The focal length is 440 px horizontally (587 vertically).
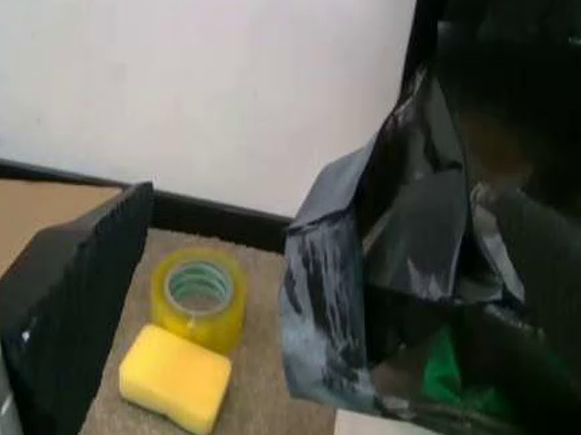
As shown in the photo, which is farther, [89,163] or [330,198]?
[89,163]

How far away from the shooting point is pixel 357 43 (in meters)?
0.57

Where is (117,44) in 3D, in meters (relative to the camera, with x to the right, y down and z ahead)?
(-0.232, -0.175, 0.576)

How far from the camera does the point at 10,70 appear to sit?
59.3 centimetres

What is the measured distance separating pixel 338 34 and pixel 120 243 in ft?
1.67

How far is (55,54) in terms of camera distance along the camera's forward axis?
0.58 meters

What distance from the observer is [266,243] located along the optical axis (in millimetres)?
689

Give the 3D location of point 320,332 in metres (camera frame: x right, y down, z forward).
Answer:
(0.019, 0.054, 0.274)

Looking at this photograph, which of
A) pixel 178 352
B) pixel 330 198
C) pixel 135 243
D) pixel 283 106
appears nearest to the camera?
pixel 135 243

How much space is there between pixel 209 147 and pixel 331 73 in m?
0.19

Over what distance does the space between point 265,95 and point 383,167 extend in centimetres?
34.7

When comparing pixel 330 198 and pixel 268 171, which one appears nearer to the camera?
pixel 330 198

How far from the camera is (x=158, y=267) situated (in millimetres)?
568

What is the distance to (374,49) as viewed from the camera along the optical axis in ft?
1.88

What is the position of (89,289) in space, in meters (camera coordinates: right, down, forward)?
(-0.042, 0.011, 0.092)

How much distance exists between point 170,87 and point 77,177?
0.621 ft

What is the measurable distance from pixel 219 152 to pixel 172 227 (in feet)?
0.41

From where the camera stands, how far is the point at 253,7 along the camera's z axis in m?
0.56

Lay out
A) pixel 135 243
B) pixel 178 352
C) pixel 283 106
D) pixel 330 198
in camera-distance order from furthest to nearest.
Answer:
pixel 283 106 → pixel 178 352 → pixel 330 198 → pixel 135 243

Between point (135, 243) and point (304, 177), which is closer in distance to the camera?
point (135, 243)

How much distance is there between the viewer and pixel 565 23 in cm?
49.5

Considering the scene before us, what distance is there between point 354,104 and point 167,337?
13.24 inches

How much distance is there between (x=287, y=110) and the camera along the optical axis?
609 millimetres
